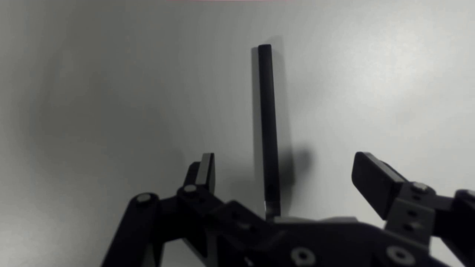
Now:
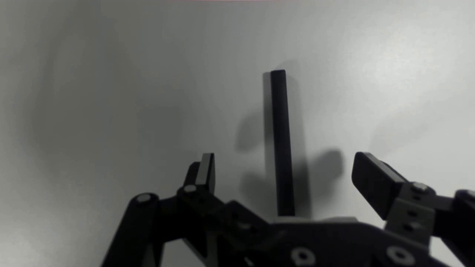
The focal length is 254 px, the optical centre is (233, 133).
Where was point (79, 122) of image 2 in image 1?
[83, 92]
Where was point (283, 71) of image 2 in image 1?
[269, 46]
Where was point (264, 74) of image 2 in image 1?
[252, 49]
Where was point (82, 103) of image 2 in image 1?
[86, 75]
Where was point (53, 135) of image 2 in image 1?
[58, 105]
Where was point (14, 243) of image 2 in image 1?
[20, 206]
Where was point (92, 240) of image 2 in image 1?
[94, 203]
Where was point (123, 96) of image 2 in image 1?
[124, 69]
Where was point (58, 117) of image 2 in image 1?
[64, 88]
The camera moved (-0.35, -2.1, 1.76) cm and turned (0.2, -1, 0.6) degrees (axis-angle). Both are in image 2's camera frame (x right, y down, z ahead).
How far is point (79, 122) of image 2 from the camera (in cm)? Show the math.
In image 1: (83, 92)
Lens distortion: small
Without the rotation = (83, 92) rotated by (-0.2, 1, -0.6) degrees = (89, 95)
Disparity in y = 95 − 122 = -27 px
Pixels from centre = 95 − 133 = -38 px
Depth = (focal length × move down − pixels from centre × move ahead) ÷ disparity = (254 × (-2.1) − (-38) × 1.76) ÷ (-27) = (-533.4 − (-66.88)) ÷ (-27) = -466.52 ÷ (-27) = 17.3 cm
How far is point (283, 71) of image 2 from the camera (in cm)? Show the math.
In image 1: (269, 46)
Lens distortion: small
Without the rotation = (269, 46) rotated by (-0.2, 1, -0.6) degrees = (273, 46)
Disparity in y = 46 − 71 = -25 px
Pixels from centre = 46 − 133 = -87 px
Depth = (focal length × move down − pixels from centre × move ahead) ÷ disparity = (254 × (-2.1) − (-87) × 1.76) ÷ (-25) = (-533.4 − (-153.12)) ÷ (-25) = -380.28 ÷ (-25) = 15.2 cm
